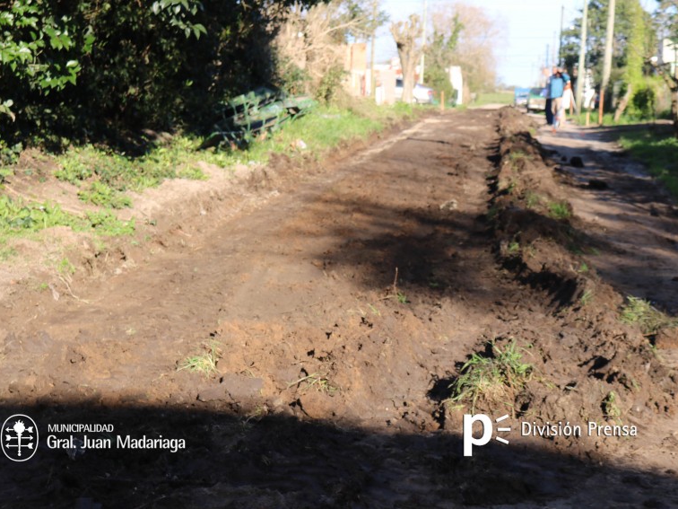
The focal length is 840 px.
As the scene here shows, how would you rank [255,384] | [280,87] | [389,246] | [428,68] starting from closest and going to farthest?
[255,384] < [389,246] < [280,87] < [428,68]

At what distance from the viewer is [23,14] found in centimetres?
907

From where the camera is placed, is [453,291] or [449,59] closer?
[453,291]

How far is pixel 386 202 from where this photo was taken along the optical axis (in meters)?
13.0

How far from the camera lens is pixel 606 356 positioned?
6323 millimetres

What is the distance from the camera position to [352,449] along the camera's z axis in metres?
5.01

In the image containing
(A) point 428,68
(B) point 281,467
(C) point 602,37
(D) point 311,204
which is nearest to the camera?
(B) point 281,467

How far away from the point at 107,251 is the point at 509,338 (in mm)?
4508

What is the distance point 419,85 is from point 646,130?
37.2 meters

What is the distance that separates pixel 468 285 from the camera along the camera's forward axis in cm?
843

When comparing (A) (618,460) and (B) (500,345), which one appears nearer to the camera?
(A) (618,460)

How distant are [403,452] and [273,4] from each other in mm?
14133

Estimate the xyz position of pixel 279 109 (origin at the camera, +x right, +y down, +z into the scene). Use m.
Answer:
(-1.29, -3.15, 18.17)

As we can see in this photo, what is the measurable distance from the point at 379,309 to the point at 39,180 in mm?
5384

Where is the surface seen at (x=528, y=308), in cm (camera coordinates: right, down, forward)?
(173, 49, 765)

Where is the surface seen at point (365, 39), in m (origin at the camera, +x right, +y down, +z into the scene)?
(1.28, -10.38, 40.54)

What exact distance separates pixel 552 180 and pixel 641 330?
7.67 metres

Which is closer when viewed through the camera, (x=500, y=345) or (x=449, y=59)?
(x=500, y=345)

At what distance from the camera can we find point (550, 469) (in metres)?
4.85

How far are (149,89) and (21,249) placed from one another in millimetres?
4937

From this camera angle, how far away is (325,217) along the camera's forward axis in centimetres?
1170

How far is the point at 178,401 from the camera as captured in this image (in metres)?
5.51

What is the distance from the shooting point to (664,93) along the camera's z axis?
104 ft
